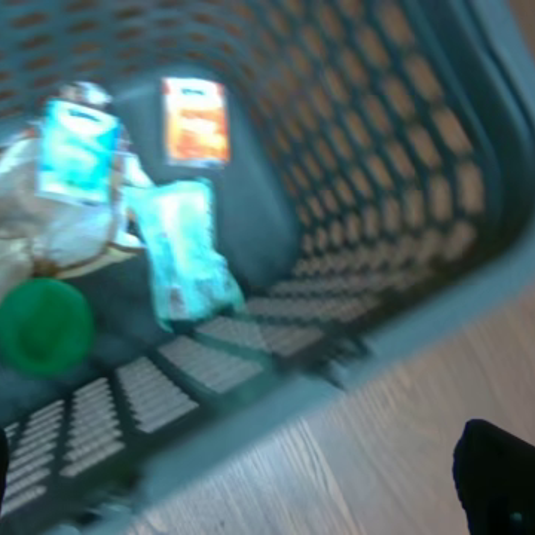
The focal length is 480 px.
> Gripper-to-teal packet seen at 80,128 alignment offset, please. (in millimetres)
left by 111, up by 7
> what sideways move puts the gripper in line with the pale green packet seen at 196,289? (in millimetres)
left by 25
> Determine the left-right offset of the basket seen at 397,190 from the fingertips. (in millimetres)
right by 119
> Teleop check — nudging the hand 400 mm forward, would it still be short of the teal packet seen at 80,128?
No
> The basket — how far ahead of the fingertips along the approach axis? (in millimetres)
253
